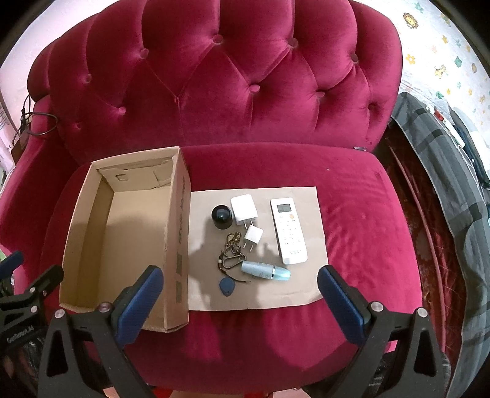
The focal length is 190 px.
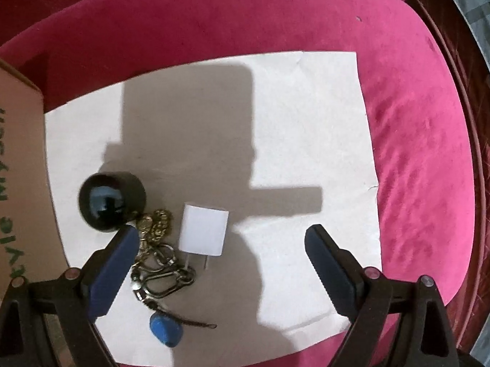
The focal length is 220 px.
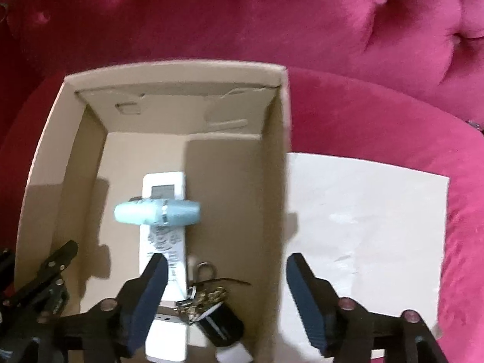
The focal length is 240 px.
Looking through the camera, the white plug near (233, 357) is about 190 mm away.
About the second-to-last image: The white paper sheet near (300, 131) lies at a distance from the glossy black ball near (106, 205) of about 138 mm.
